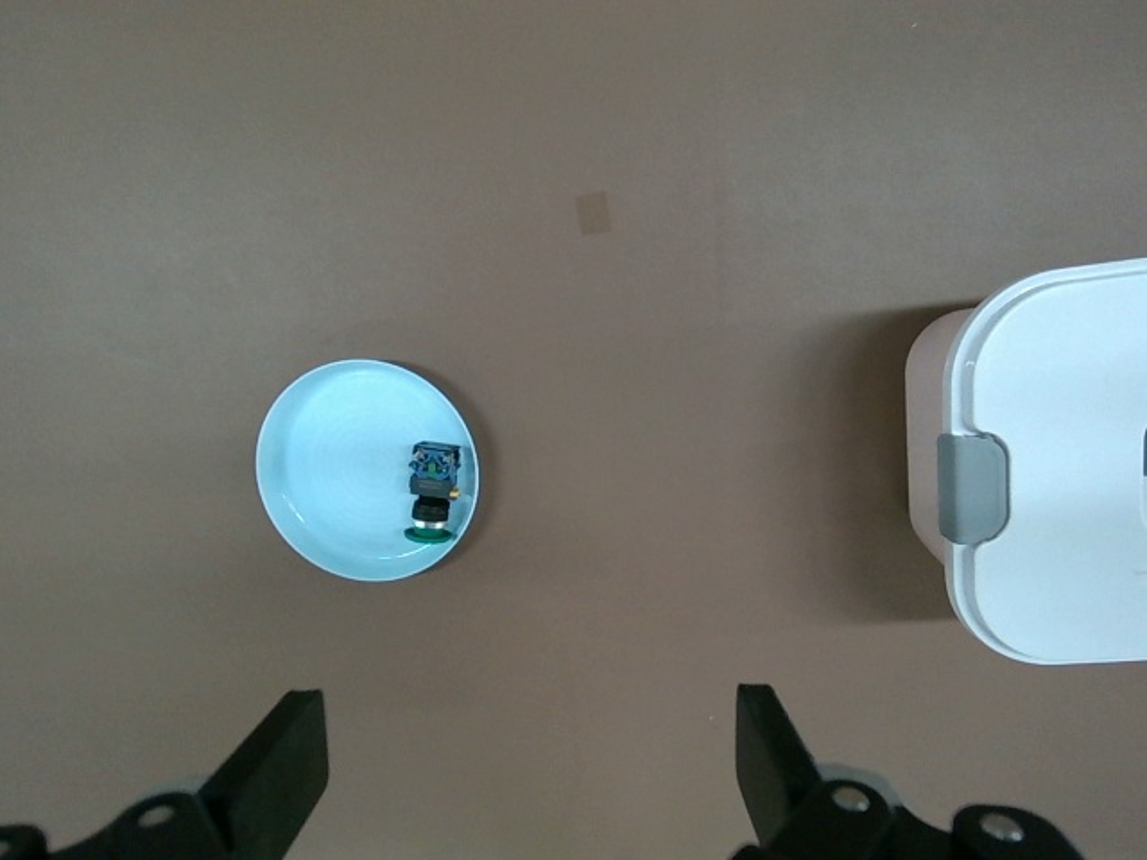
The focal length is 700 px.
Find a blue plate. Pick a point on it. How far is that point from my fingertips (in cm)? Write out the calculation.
Where the fingertips would meet: at (535, 700), depth ≈ 16.4 cm
Blue plate: at (341, 434), depth ≈ 57.4 cm
Forward = object depth − fingertip depth = 57.4 − 16.4 = 41.0 cm
Right of the fingertips ≈ -18.6 cm
Down from the fingertips ≈ -6.5 cm
Total distance = √(forward² + right² + down²) = √(41.0² + (-18.6)² + (-6.5)²) = 45.5 cm
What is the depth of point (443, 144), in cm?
53.3
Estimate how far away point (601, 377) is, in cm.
55.5
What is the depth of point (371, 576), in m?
0.58
